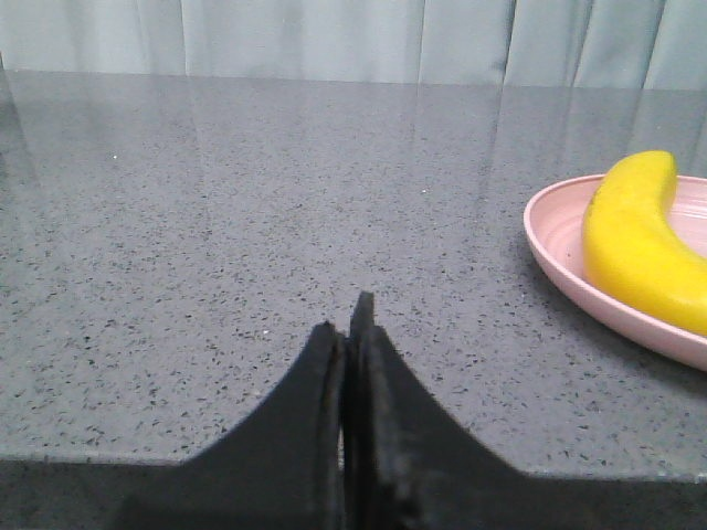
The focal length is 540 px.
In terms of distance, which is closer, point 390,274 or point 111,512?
point 111,512

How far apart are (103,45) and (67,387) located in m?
0.669

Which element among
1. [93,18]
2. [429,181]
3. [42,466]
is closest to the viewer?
[42,466]

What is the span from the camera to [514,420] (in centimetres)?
19.9

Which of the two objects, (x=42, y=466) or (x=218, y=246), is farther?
(x=218, y=246)

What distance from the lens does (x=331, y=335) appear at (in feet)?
0.369

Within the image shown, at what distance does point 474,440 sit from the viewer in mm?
75

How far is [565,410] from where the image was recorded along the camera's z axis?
0.670ft

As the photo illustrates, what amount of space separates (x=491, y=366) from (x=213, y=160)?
306 millimetres

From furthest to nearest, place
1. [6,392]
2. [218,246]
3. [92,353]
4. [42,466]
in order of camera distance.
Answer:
[218,246] > [92,353] > [6,392] > [42,466]

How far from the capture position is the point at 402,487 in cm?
6.2

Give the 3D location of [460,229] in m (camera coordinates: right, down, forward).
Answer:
(0.067, -0.007, 0.341)

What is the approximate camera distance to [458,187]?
0.405 m

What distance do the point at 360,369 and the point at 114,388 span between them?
14.4 cm

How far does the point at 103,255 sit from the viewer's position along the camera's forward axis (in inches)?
11.96

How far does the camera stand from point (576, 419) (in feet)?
0.657

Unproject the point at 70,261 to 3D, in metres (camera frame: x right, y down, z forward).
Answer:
(-0.155, 0.011, 0.297)

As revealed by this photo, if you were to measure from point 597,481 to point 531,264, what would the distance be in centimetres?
14.1

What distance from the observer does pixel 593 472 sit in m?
0.180

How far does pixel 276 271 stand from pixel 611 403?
0.554ft

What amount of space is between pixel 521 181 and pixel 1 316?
344 mm

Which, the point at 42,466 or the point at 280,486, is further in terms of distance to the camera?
the point at 42,466

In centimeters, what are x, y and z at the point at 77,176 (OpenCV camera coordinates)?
(-20.9, -4.9, 41.2)
